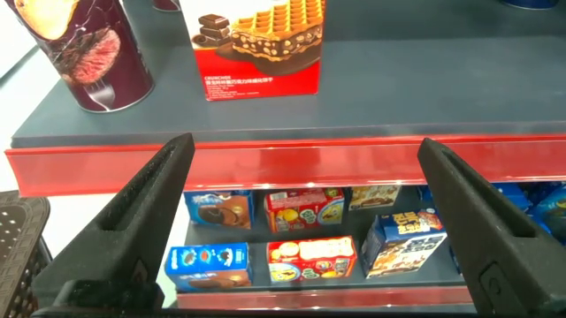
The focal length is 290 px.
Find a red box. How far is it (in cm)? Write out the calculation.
Location: (303, 260)
Edges: (268, 262), (356, 255)
Size in pixels = sqrt((356 - 268)^2 + (262 - 255)^2) = 88 px
Real size ≈ 14.6 cm
Distance = focal length * real size / size in pixels = 290 * 14.6 / 88 = 48.1 cm
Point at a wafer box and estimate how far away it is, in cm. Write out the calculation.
Location: (256, 38)
Edges: (194, 50), (320, 50)
Size in pixels = 320 - 194 = 126 px
Real size ≈ 9.4 cm
Distance = focal length * real size / size in pixels = 290 * 9.4 / 126 = 21.6 cm
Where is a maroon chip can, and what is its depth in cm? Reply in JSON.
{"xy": [80, 29], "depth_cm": 19.8}
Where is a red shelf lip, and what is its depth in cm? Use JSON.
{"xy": [368, 160], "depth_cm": 22.9}
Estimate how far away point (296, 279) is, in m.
0.52
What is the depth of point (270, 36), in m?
0.21
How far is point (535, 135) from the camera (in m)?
0.22
